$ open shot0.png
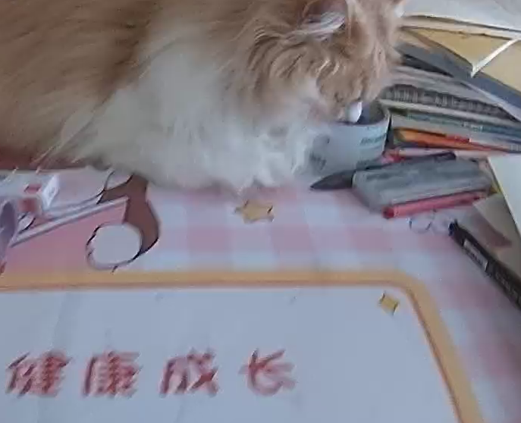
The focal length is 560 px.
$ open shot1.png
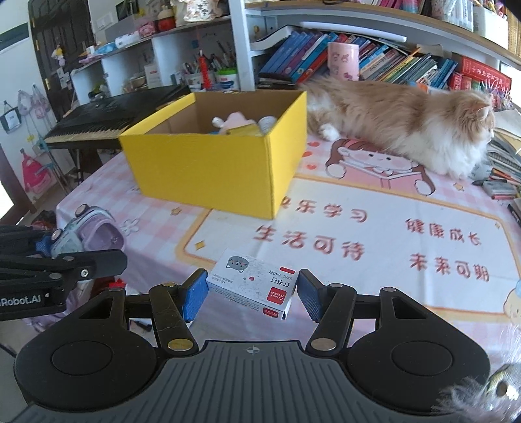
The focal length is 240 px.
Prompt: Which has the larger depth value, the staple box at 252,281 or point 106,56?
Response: Comparing the staple box at 252,281 with point 106,56, the object at greater depth is point 106,56.

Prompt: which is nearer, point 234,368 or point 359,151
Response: For point 234,368 versus point 359,151, closer to the camera is point 234,368.

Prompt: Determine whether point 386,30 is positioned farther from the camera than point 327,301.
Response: yes

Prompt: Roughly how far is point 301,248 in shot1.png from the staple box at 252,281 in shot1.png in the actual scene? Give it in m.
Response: The vector from point 301,248 in shot1.png to the staple box at 252,281 in shot1.png has a length of 0.16 m.

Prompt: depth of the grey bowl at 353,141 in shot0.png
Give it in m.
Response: In camera coordinates, the grey bowl at 353,141 in shot0.png has a depth of 0.41 m.

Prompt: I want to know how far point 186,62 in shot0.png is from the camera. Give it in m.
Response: The camera is separated from point 186,62 in shot0.png by 0.37 m.

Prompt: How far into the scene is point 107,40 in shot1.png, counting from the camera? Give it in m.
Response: The image puts point 107,40 in shot1.png at a depth of 0.94 m.

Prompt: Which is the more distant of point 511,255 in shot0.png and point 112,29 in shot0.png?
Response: As for point 511,255 in shot0.png and point 112,29 in shot0.png, the farther away is point 112,29 in shot0.png.

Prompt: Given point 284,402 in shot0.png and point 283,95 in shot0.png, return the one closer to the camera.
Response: In the comparison between point 284,402 in shot0.png and point 283,95 in shot0.png, the closer to the camera is point 284,402 in shot0.png.

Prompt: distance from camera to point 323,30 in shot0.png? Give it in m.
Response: Seen from the camera, point 323,30 in shot0.png lies at a depth of 0.35 m.

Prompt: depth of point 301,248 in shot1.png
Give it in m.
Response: Point 301,248 in shot1.png lies at roughly 0.28 m from the camera.

